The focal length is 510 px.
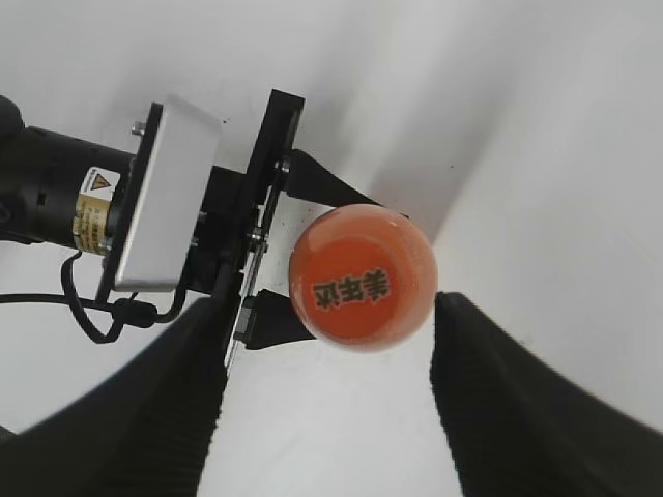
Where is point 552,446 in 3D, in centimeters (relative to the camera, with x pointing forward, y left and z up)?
(6.5, -2.8, -2.7)

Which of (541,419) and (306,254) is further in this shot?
(306,254)

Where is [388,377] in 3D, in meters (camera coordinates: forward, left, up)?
(0.382, -0.041, -0.111)

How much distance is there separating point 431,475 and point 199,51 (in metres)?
0.372

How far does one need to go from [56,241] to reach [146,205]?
102mm

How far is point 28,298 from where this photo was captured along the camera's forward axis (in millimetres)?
305

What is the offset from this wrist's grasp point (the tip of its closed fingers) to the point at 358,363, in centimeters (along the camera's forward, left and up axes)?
(26.4, -2.0, -7.7)

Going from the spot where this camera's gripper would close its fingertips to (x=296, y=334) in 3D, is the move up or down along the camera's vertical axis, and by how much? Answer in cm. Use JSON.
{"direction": "down", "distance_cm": 3.1}

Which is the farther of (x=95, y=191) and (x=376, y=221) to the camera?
(x=95, y=191)

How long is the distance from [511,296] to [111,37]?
0.377 meters

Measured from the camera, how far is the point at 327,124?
0.393 metres

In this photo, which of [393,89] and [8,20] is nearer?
[393,89]

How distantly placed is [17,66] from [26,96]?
0.028 metres

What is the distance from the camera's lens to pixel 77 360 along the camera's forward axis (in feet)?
1.363

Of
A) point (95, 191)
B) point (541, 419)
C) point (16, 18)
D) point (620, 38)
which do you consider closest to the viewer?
point (541, 419)

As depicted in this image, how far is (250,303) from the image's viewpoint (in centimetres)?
27.1

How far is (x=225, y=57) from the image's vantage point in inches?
16.00

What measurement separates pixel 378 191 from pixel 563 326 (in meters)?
0.164

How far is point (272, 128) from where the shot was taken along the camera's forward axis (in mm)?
269

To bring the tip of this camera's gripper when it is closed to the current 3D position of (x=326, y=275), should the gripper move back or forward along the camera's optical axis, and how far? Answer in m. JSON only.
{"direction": "forward", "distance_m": 0.030}

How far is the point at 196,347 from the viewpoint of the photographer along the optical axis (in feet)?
0.316

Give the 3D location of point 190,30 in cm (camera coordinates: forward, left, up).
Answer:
(41.1, 11.6, 16.0)

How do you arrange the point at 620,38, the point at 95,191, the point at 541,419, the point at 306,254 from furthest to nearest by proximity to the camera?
the point at 620,38, the point at 95,191, the point at 306,254, the point at 541,419

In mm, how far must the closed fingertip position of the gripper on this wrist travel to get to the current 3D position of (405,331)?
53

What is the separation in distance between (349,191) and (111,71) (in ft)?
0.869

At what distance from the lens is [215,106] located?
1.333ft

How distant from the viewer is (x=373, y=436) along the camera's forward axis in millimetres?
382
